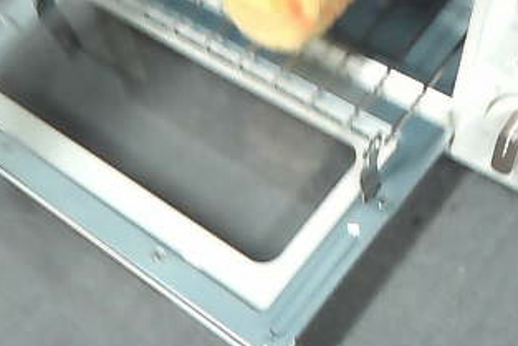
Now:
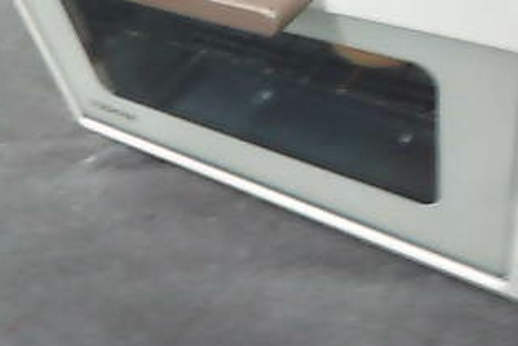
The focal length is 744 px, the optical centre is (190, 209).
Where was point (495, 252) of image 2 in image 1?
[448, 118]
